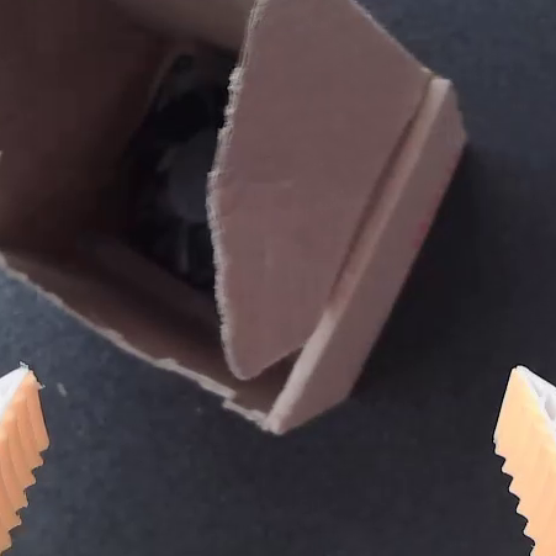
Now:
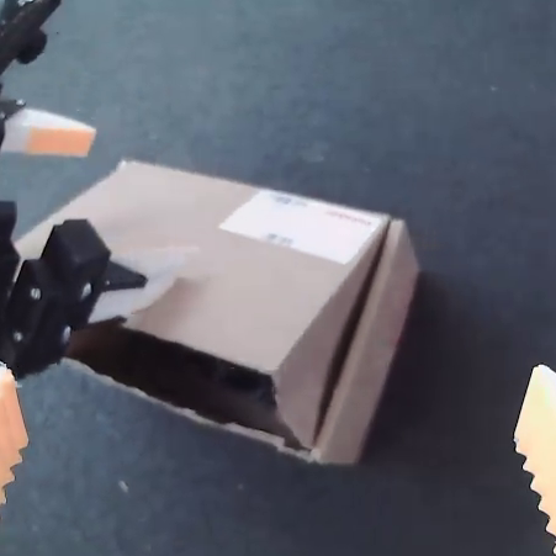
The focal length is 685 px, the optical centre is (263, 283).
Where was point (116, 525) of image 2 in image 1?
[51, 436]
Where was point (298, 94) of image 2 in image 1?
out of view
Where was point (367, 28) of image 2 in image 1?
out of view
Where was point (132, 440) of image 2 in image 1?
[72, 330]
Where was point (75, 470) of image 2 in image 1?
[9, 361]
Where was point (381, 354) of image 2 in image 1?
[394, 259]
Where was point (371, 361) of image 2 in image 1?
[377, 275]
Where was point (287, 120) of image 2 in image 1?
out of view
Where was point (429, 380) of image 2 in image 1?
[460, 295]
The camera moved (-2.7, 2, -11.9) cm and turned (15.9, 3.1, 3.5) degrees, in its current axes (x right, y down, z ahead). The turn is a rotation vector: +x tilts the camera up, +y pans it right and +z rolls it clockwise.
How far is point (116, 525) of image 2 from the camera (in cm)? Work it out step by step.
Same point in image 1: (51, 436)
Lens distortion: too large to triangulate
Estimated depth ≈ 43.1 cm
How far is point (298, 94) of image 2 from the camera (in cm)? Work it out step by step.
Same point in image 1: out of view, so can't triangulate
Estimated depth ≈ 48.3 cm
